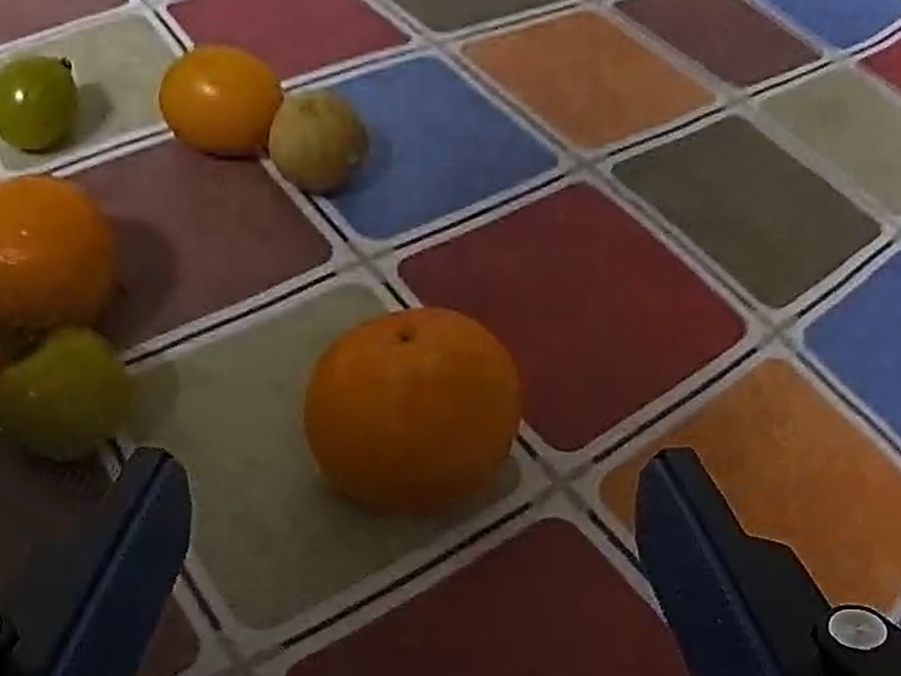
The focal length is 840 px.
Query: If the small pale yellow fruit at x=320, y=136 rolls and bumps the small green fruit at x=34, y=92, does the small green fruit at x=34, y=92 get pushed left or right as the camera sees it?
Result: Left.
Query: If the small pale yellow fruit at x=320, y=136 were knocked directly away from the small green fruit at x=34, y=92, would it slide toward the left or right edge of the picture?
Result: Right.
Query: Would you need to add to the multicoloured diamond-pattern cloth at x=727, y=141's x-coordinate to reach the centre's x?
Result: No.
